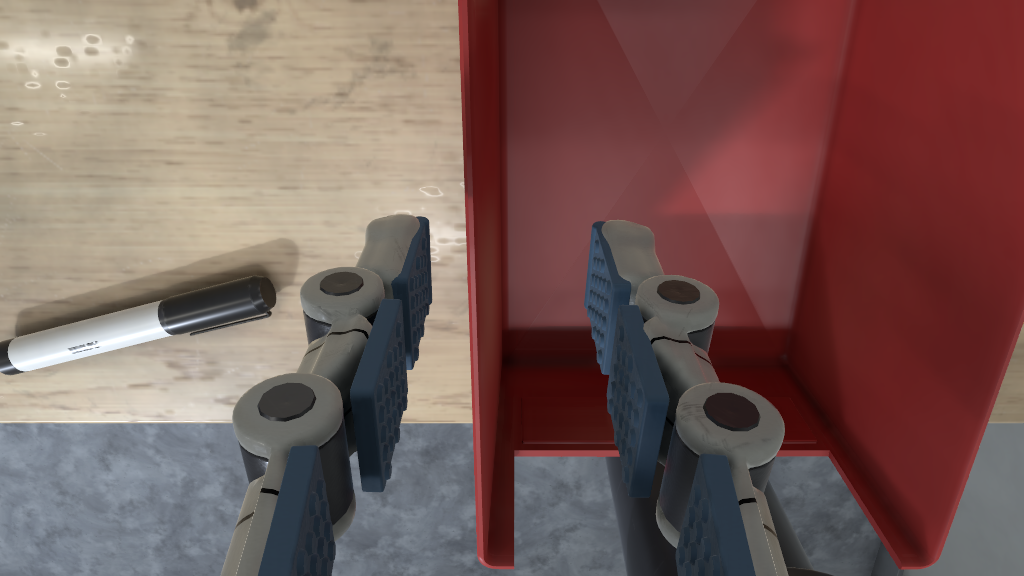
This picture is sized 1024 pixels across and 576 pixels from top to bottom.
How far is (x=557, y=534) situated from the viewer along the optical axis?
1.507 m

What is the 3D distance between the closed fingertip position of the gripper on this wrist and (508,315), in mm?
176

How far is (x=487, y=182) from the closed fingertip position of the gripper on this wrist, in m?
0.077

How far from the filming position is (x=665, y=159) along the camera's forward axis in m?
0.285

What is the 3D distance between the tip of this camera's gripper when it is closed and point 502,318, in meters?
0.175

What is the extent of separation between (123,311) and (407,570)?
1.403 m

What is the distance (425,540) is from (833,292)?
1400 mm

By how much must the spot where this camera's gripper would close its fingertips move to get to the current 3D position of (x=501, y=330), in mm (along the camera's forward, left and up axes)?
(176, 4, -17)

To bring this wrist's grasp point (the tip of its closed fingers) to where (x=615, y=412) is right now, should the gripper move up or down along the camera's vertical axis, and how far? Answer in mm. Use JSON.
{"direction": "down", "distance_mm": 19}

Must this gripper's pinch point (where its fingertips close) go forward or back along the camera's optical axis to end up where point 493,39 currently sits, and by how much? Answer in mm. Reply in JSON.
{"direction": "forward", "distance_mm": 93}

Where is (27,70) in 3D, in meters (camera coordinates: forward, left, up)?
(0.274, 0.198, 0.089)

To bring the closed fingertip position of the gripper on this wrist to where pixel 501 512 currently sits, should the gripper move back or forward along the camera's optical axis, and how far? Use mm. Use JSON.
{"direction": "forward", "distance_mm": 99}

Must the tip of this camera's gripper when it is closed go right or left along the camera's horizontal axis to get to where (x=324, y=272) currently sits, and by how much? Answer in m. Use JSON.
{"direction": "left", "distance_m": 0.034}

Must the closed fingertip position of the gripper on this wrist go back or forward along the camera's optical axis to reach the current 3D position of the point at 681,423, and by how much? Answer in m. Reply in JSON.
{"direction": "back", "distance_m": 0.045}

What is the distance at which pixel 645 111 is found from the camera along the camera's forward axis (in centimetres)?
27.6

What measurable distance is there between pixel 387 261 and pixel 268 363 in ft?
0.750

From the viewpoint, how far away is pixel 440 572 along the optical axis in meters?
1.557

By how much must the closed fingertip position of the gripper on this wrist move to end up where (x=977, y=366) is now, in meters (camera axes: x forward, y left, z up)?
(0.055, -0.136, -0.019)

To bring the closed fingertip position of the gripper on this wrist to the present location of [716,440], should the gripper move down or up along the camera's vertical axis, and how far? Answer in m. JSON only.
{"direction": "down", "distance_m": 0.017}

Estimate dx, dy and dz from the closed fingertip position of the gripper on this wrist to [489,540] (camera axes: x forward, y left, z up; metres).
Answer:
(0.086, 0.007, -0.082)
